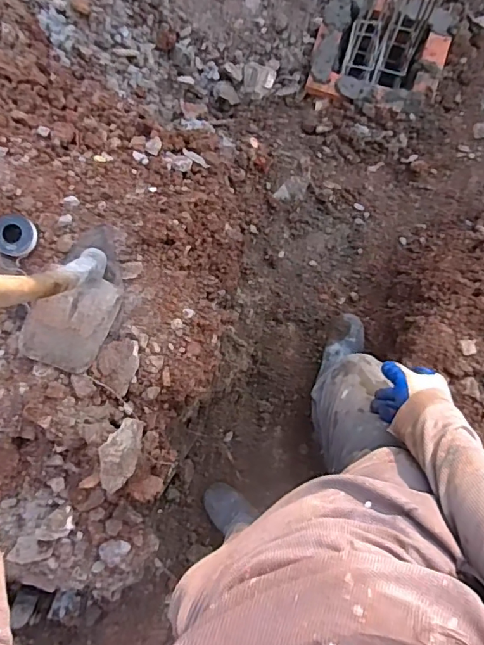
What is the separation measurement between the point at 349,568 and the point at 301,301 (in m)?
1.002

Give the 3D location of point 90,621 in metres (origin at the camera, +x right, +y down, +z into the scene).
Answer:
(-0.366, 0.724, 1.236)

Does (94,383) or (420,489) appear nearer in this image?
(420,489)

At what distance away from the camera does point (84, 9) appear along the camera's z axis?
4.564ft

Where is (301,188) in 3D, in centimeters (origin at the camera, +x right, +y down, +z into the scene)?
(16.4, -37.2, 141.4)

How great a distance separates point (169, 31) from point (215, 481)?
131.0 centimetres

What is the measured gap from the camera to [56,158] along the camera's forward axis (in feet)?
3.791

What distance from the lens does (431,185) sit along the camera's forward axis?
152.5cm

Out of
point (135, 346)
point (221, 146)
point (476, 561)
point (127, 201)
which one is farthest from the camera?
point (221, 146)

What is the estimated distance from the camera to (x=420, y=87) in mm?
1579

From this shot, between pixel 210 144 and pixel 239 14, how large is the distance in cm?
58.7

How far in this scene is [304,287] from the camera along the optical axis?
4.514ft

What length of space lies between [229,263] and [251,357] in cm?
26.9

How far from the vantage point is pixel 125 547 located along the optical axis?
112.2cm

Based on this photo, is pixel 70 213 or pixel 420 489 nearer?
pixel 420 489

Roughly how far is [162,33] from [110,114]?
0.410m

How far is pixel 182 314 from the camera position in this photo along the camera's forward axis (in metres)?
1.062

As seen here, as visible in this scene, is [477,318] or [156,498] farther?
[156,498]

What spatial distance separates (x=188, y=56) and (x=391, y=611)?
157.9 cm

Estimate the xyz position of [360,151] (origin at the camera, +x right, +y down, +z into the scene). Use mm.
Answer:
(356, -514, 1530)

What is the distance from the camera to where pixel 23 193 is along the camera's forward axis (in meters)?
1.108

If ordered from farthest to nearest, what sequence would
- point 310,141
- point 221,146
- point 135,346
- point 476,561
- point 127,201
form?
point 310,141
point 221,146
point 127,201
point 135,346
point 476,561

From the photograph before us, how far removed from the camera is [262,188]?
1383mm
